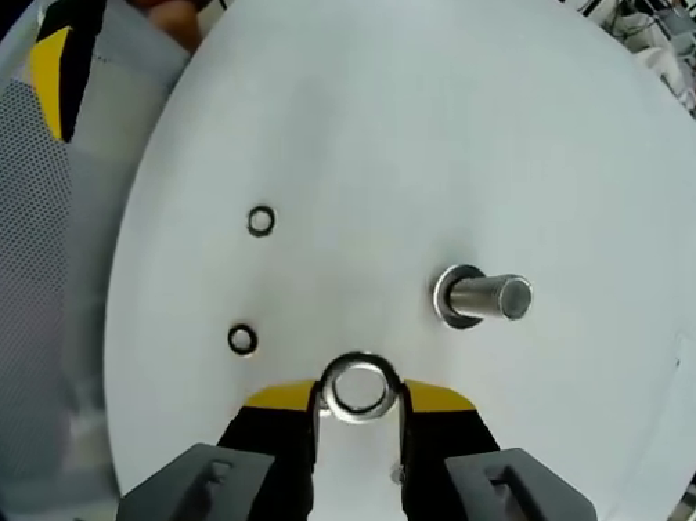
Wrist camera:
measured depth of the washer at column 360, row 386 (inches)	6.2
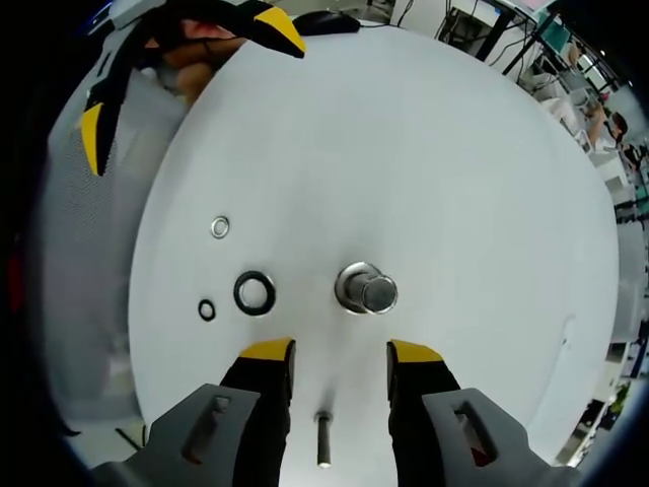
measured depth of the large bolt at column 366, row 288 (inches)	3.7
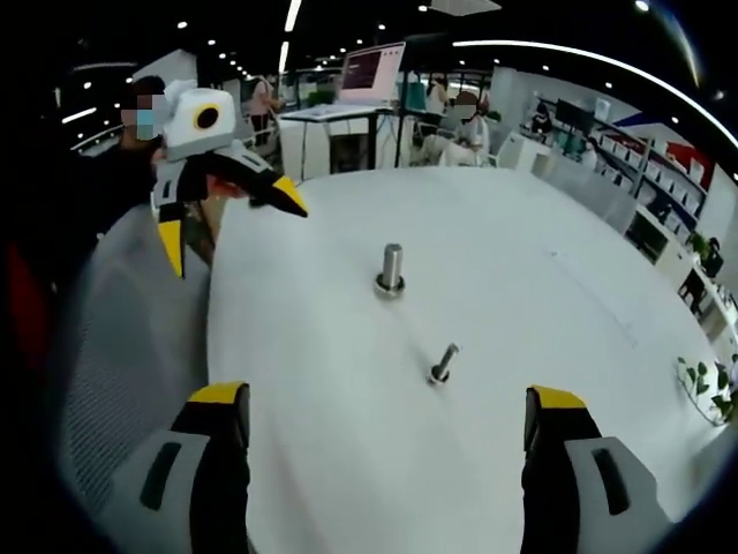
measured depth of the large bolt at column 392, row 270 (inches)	10.5
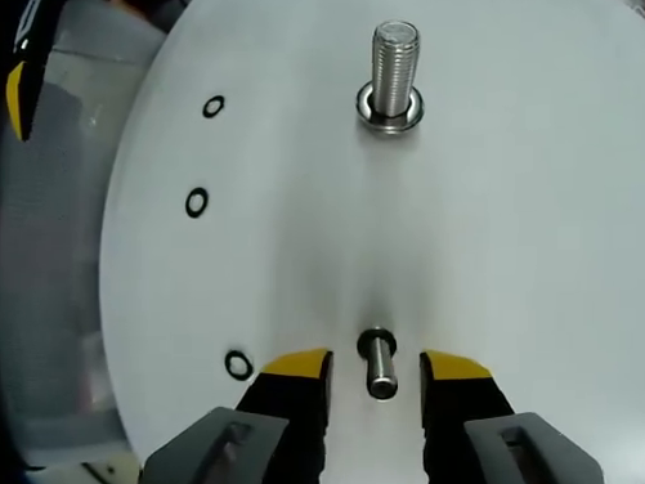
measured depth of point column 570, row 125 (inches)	4.7
